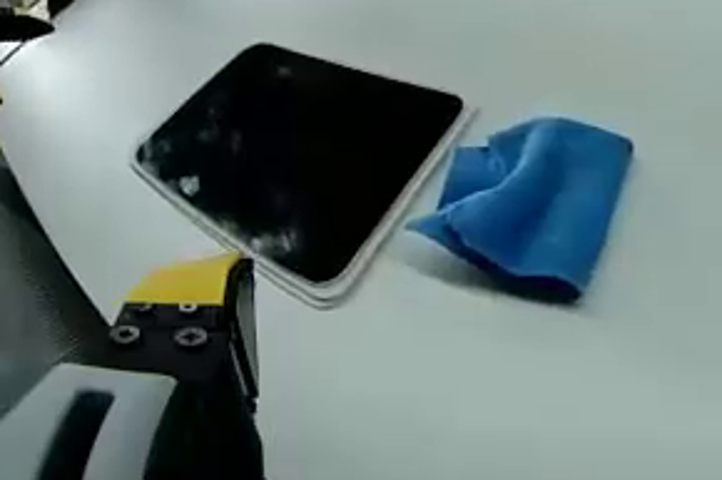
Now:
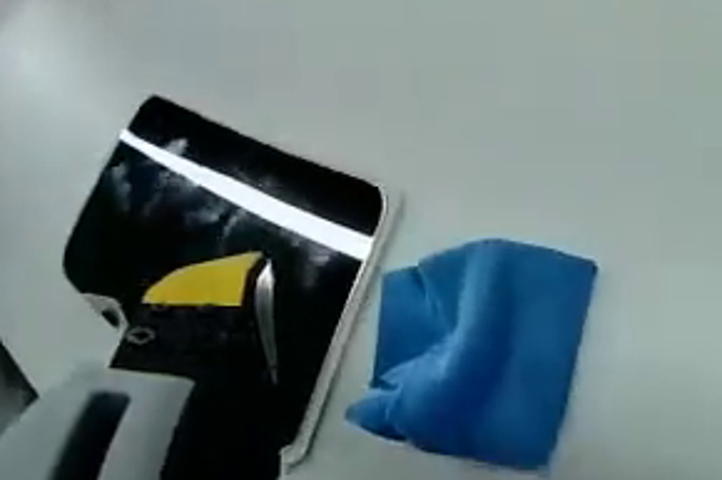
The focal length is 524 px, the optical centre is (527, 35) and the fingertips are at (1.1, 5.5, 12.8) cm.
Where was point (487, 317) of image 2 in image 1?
[541, 168]
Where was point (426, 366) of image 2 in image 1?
[488, 195]
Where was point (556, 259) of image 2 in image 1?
[601, 136]
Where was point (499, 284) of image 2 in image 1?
[554, 143]
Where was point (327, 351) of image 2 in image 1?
[393, 203]
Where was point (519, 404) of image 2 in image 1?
[563, 235]
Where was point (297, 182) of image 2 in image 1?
[387, 96]
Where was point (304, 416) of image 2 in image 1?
[358, 252]
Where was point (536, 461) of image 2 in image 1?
[575, 283]
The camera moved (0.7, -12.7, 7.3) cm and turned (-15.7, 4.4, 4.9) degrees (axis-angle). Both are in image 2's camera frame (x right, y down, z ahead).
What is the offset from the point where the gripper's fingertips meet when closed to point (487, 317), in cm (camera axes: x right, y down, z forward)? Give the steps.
Same point in image 1: (541, 168)
Lens distortion: too large to triangulate
Depth by eye ≈ 19.6 cm
Right of the camera ≈ -1.7 cm
Down from the camera ≈ 11.8 cm
Offset = (right, down, depth) - fingertips = (-1.7, 11.8, 19.6) - (1.1, 5.5, 12.8) = (-2.8, 6.3, 6.8) cm
Is that point where the fingertips would close? no
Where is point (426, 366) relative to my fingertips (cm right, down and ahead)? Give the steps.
Same point in image 1: (488, 195)
Lens distortion: too large to triangulate
Depth by eye ≈ 18.2 cm
Right of the camera ≈ -4.2 cm
Down from the camera ≈ 13.7 cm
Offset = (right, down, depth) - fingertips = (-4.2, 13.7, 18.2) - (1.1, 5.5, 12.8) = (-5.3, 8.2, 5.4) cm
Is that point where the fingertips would close? no
